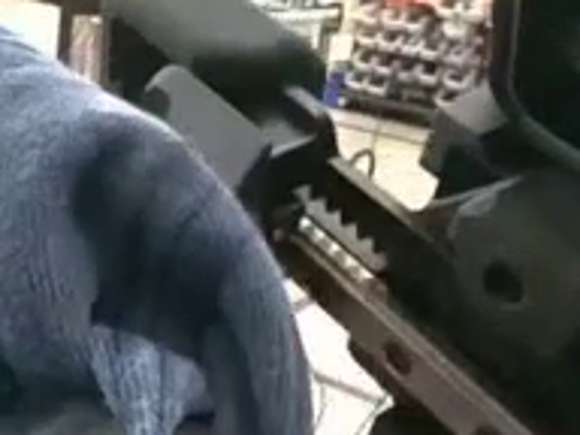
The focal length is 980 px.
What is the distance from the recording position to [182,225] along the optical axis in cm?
11.0

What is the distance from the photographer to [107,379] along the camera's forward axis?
10.3 cm

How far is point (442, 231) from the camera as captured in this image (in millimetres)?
188

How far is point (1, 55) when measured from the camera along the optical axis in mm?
117

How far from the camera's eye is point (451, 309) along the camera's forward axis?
190 mm

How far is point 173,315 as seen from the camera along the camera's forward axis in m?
0.111

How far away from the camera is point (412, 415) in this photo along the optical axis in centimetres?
20.1

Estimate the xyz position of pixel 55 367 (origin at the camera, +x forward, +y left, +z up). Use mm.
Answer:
(103, 25, -16)

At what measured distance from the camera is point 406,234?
19.4 centimetres

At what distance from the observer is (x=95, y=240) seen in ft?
0.357
